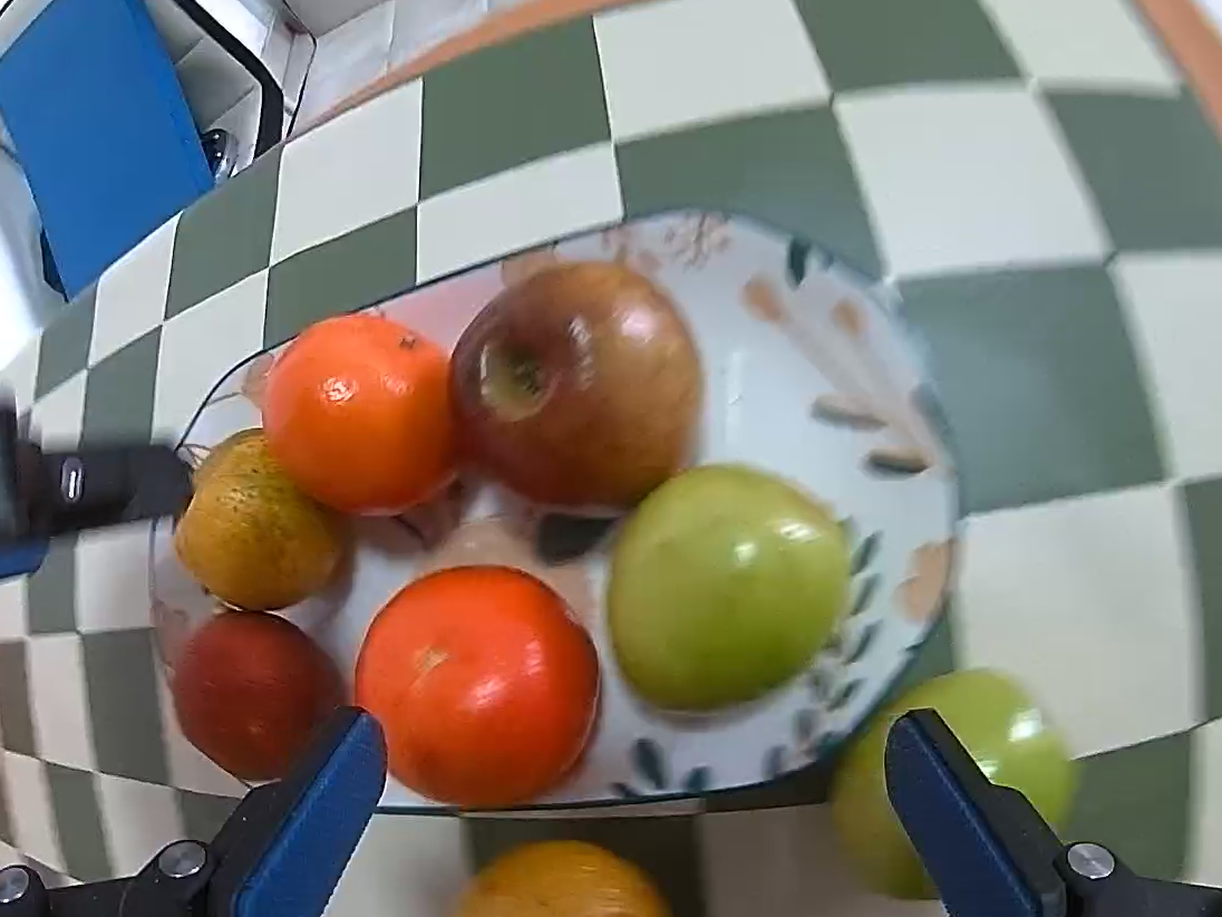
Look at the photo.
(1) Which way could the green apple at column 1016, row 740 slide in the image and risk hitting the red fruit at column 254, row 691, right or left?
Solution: left
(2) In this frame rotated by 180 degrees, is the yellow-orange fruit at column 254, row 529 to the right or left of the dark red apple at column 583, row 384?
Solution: right
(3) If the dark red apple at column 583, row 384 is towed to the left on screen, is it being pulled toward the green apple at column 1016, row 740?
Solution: no
